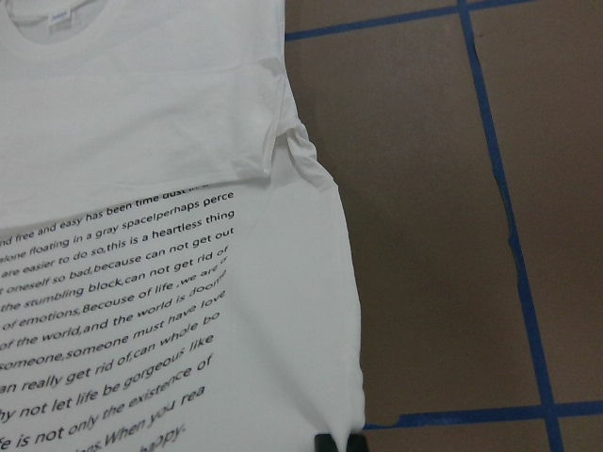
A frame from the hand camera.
Which of the point at [510, 379] and the point at [73, 250] is at the greater distance from the camera?
point at [73, 250]

Does the point at [124, 153] lie beyond 20 centimeters of the camera?
Yes

The point at [35, 154] or the point at [582, 344], which one's closer?
point at [582, 344]

how far apart the point at [124, 153] and the point at [35, 154]
(Unit: centimeters) Roughly is fine. Leave out the unit.
11

Find the depth of the point at [532, 30]. (Unit: centimeters) Roughly is fine. Leave out the unit.
44

is the point at [126, 80] further away than 100 centimeters from cam
No

how far apart the point at [582, 344] and the point at [510, 379]
(Unit: centimeters) Roughly is fine. Leave out the unit.
7

The point at [126, 80] to the point at [73, 250], how far? (Unit: centimeters) Roughly is fine. Leave out the unit.
20

